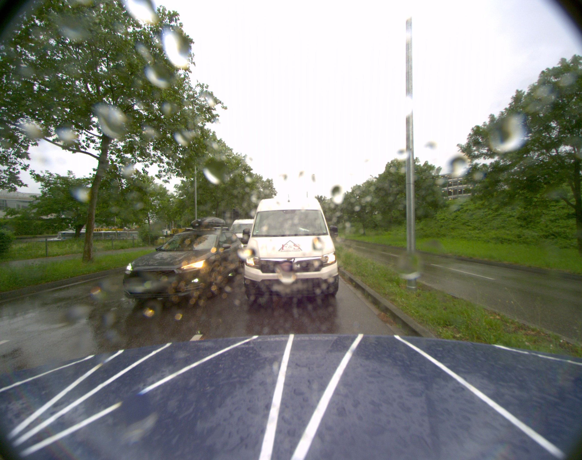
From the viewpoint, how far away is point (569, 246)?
12.2 metres

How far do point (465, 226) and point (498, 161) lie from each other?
17.0 m

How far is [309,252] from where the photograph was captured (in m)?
4.11

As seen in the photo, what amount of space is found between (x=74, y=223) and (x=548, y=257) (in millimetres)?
38374

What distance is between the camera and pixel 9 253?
13.2 meters

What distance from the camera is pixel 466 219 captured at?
24424 mm

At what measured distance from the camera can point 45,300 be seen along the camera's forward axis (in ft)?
20.1

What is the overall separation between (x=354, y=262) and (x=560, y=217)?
19033mm

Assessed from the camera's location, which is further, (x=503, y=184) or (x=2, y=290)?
(x=503, y=184)

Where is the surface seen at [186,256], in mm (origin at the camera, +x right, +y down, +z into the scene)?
(-2597, 606, 5036)

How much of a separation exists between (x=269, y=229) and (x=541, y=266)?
1089cm

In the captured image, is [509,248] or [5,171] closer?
[5,171]

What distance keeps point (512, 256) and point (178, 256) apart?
1524cm

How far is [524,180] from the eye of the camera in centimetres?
902

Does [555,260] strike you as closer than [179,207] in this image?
Yes

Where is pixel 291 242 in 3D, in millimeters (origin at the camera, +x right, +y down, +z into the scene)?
(-18, 220, 4575)

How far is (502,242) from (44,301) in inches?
991

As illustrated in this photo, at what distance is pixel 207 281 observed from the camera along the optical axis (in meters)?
4.61

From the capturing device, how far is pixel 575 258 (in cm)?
965

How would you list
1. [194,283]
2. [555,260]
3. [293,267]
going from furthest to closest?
1. [555,260]
2. [194,283]
3. [293,267]

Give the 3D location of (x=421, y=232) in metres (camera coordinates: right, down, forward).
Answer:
(17.30, 0.07, 27.37)

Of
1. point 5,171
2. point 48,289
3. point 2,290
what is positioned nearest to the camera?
point 2,290

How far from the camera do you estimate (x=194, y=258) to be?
4927mm
